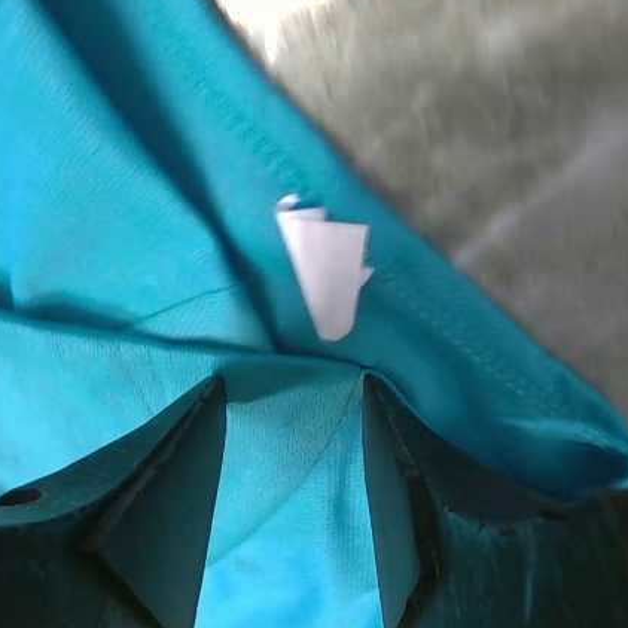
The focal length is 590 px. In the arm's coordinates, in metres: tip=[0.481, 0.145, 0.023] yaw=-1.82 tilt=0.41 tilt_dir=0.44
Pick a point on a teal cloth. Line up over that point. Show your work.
Teal cloth: at (64, 157)
Where the gripper would land: (291, 391)
Error right in the image: about -0.049 m
Error up in the image: about 0.058 m
Image right, in the arm's axes = (cos(yaw), sin(yaw)) = (cos(-1.82), sin(-1.82)) = (-0.247, -0.969)
Image up, in the arm's axes = (-sin(yaw), cos(yaw)) = (0.969, -0.247)
Move = error right * image right + error up * image up = -0.049 * (-0.247, -0.969) + 0.058 * (0.969, -0.247) = (0.068, 0.033) m
Goal = tip + move = (0.481, 0.145) + (0.068, 0.033) = (0.549, 0.178) m
Distance to move = sqrt(0.068^2 + 0.033^2) = 0.076 m
Lined up already (within 0.02 m)? 0.076 >= 0.02, so no
